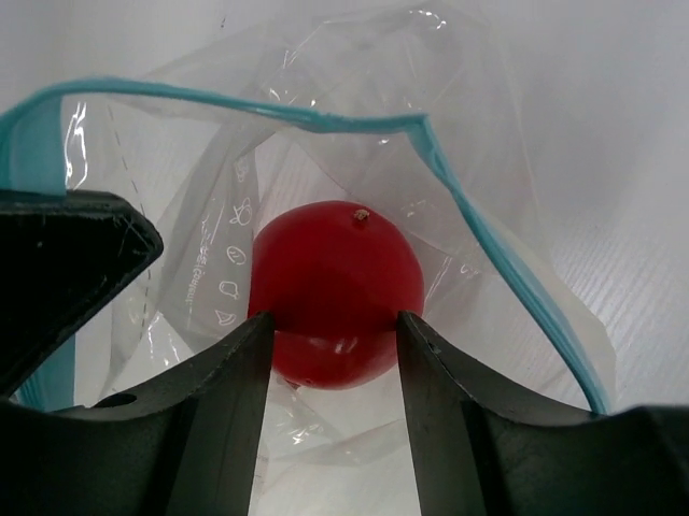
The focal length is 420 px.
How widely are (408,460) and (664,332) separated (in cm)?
13.6

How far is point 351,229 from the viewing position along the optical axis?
0.149 meters

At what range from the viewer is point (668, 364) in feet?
0.603

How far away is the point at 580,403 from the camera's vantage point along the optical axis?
19.6 centimetres

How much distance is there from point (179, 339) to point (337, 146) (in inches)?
5.56

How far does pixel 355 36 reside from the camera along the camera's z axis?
0.200 metres

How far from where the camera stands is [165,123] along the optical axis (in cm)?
23.1

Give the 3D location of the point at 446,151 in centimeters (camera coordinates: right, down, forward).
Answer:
(4.7, -5.2, 19.6)

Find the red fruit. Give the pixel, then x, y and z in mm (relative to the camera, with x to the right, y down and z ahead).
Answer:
(336, 290), at (-3, 10, 141)

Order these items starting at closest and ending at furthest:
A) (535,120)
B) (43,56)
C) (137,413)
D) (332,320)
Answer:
(137,413)
(332,320)
(535,120)
(43,56)

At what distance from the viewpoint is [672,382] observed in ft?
0.605

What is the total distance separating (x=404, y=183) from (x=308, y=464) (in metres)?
0.164

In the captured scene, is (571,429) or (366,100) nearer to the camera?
(571,429)

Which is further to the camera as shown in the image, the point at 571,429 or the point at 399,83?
the point at 399,83

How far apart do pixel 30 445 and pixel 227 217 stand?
197 mm

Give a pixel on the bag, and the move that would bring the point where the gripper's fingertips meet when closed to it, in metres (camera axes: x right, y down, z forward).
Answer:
(355,65), offset (0.009, -0.114, 0.052)

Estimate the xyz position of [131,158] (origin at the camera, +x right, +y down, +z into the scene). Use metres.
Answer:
(-0.122, -0.059, 0.240)

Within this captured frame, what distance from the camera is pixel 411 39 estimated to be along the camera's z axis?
0.195 metres

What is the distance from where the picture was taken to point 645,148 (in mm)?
176
